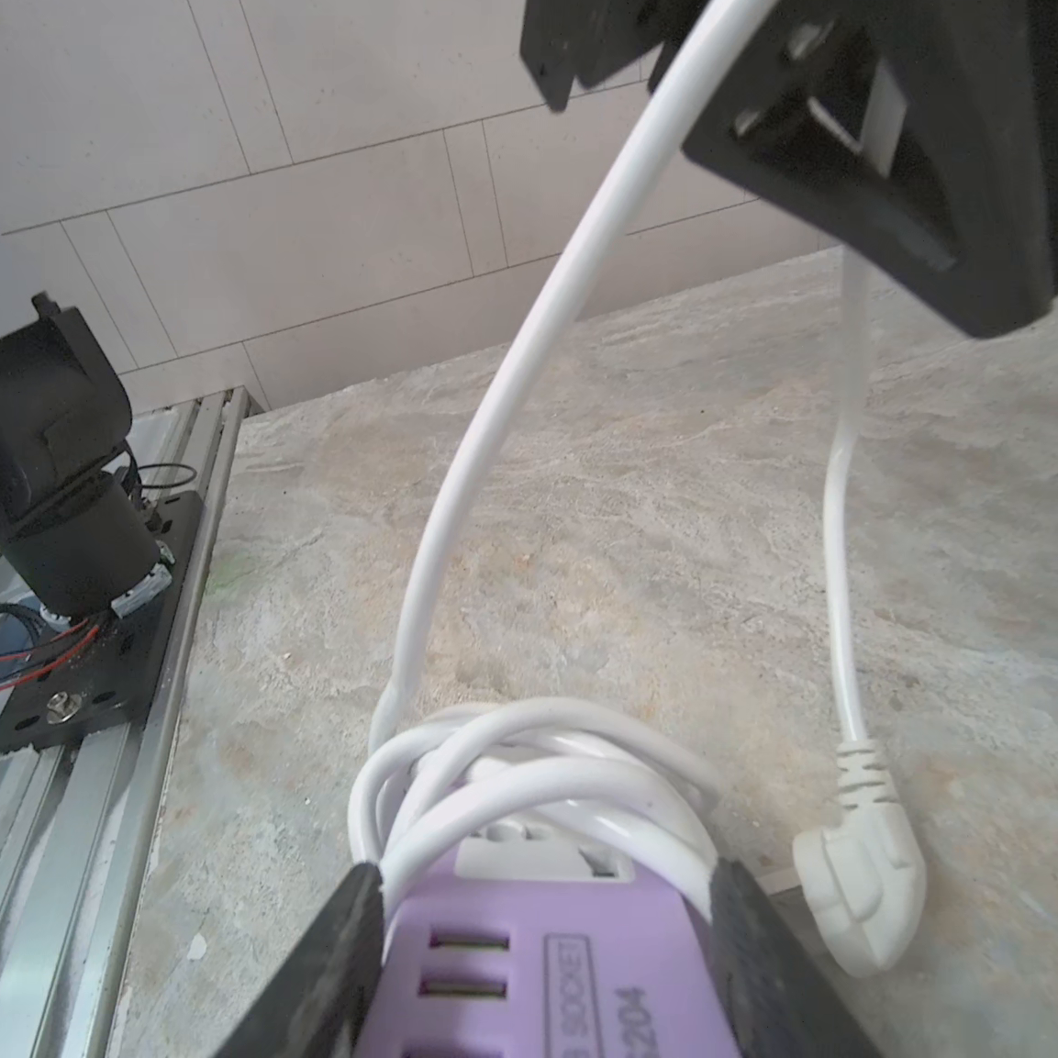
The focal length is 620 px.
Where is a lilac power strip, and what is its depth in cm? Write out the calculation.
Position in the image: (524, 968)
Opposite edges: (386, 956), (704, 956)
Apparent size = 704 - 386 = 318 px
Actual size ≈ 4.2 cm
Distance = focal length * actual size / apparent size = 620 * 4.2 / 318 = 8.2 cm
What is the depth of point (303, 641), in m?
0.328
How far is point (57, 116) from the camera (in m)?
0.505
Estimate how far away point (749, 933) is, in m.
0.075
